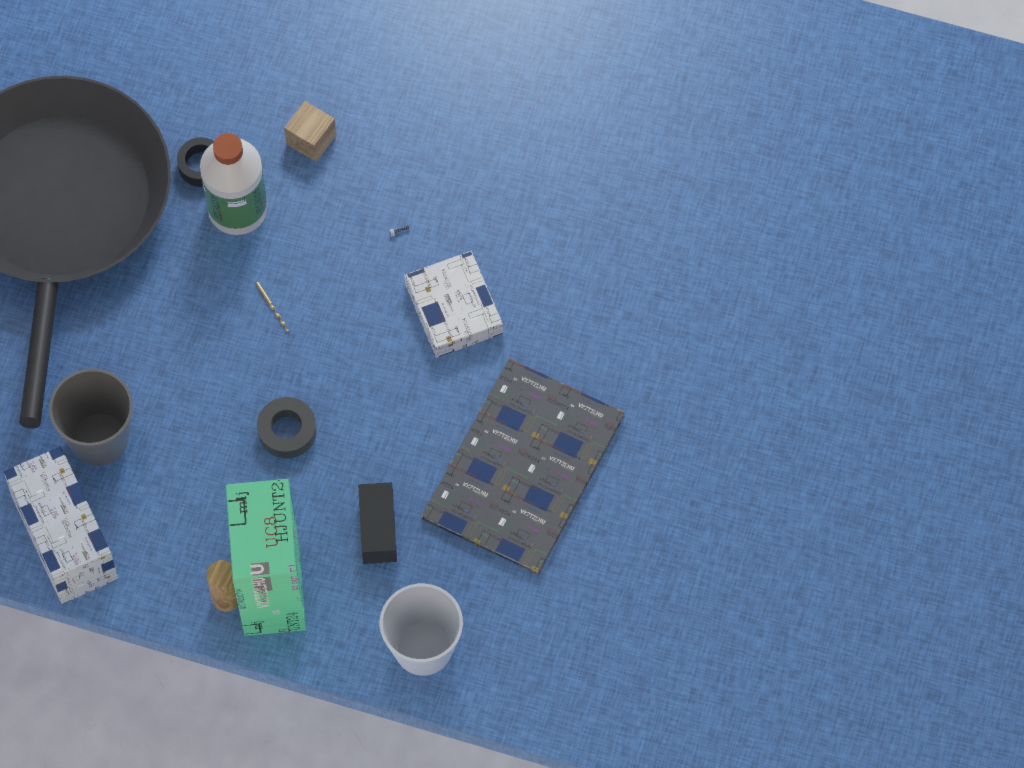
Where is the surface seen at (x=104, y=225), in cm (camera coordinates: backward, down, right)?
(-421.9, -16.6, -42.7)

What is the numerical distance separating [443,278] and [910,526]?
1.789ft

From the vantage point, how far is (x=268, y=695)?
4.798 m

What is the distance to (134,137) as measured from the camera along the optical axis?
13.936ft

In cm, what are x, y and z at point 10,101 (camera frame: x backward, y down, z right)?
(-424.4, -29.8, -52.9)

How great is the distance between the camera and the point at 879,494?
409.7cm

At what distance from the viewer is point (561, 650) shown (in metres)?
4.034

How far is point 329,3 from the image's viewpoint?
4324mm

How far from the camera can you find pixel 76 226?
4.219 meters

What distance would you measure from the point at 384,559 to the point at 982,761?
632 millimetres

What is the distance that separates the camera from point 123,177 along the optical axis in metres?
4.241

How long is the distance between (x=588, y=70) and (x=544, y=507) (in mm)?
507

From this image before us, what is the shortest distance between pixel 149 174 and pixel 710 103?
23.57 inches

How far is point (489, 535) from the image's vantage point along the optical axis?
13.357 feet

